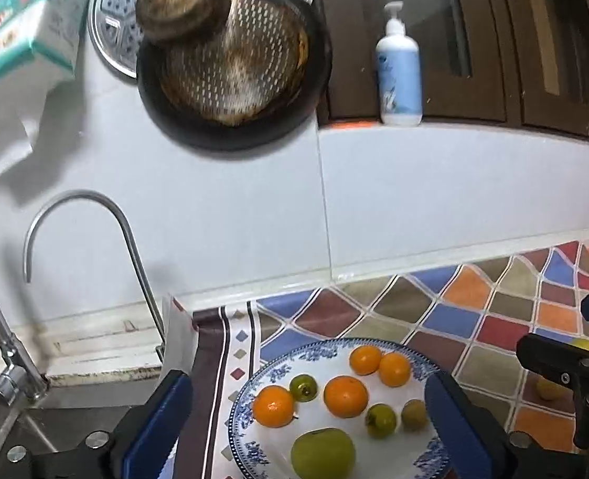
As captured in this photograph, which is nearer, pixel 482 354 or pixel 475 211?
pixel 482 354

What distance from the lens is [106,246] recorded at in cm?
39.6

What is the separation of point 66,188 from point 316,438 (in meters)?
0.429

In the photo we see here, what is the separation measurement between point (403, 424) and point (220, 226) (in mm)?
315

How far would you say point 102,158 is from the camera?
1.177 ft

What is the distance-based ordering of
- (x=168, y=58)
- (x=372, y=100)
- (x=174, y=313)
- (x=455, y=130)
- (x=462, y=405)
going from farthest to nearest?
1. (x=372, y=100)
2. (x=455, y=130)
3. (x=174, y=313)
4. (x=168, y=58)
5. (x=462, y=405)

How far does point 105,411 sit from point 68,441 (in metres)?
0.071

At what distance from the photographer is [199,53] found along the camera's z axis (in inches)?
11.77

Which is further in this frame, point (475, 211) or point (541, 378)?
point (475, 211)

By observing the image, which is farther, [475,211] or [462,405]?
[475,211]

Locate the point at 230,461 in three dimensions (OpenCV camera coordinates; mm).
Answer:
(-59, 192, 230)

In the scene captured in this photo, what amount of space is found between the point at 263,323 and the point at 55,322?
1.171 feet

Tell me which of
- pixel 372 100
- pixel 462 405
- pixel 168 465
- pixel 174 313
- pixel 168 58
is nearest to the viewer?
pixel 462 405

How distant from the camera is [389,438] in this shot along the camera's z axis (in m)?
0.230

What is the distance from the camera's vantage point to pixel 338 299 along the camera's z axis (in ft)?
1.400

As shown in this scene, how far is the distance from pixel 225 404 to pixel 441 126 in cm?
46.3

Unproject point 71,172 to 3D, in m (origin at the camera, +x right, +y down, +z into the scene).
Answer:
(-0.301, -0.102, 0.356)

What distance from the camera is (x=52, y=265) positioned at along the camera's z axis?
1.281 ft

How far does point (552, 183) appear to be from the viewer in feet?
1.476

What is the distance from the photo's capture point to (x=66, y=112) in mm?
329

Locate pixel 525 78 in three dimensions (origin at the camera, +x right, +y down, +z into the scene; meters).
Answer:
(0.434, -0.335, 0.448)

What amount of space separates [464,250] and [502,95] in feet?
1.017

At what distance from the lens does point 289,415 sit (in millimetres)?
257
